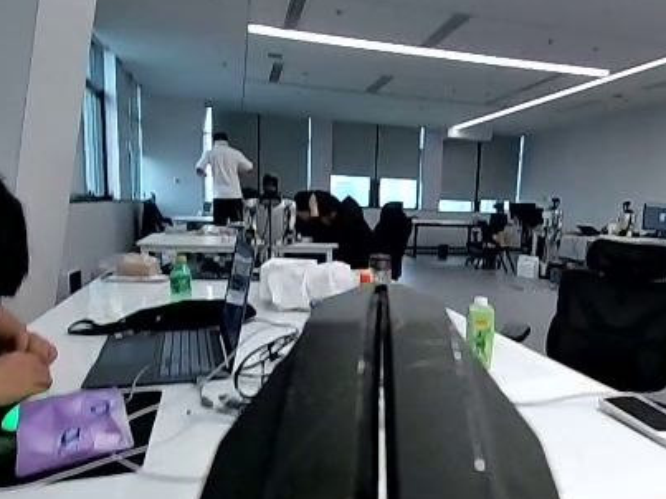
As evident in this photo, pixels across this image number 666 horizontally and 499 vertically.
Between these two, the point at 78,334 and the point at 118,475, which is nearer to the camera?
the point at 118,475

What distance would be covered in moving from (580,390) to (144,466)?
0.720m

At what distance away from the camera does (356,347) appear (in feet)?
0.240

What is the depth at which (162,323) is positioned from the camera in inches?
48.85

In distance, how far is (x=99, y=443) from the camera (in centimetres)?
64.8

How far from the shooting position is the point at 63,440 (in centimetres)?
62.9

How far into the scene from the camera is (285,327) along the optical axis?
1272 mm

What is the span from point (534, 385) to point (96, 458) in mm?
715

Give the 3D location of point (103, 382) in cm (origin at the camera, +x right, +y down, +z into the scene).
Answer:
(-38.8, 22.7, 88.2)

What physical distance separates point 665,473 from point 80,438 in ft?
2.403

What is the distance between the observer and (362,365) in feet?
0.229

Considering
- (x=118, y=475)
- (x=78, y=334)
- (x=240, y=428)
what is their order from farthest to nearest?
(x=78, y=334), (x=118, y=475), (x=240, y=428)

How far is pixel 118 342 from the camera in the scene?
1.113 meters

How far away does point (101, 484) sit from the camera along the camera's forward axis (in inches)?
23.29

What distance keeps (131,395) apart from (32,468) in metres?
0.235

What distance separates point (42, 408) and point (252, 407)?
69.0cm

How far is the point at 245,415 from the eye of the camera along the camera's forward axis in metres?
0.066

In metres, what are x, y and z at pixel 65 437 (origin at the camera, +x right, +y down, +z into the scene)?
(-0.323, 0.228, 0.632)

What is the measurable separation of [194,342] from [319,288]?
47.9 cm

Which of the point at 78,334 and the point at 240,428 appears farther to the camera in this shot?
the point at 78,334

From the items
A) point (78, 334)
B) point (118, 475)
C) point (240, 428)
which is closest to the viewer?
point (240, 428)

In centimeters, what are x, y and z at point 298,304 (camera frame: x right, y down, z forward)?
(-10.2, 16.8, 151.2)
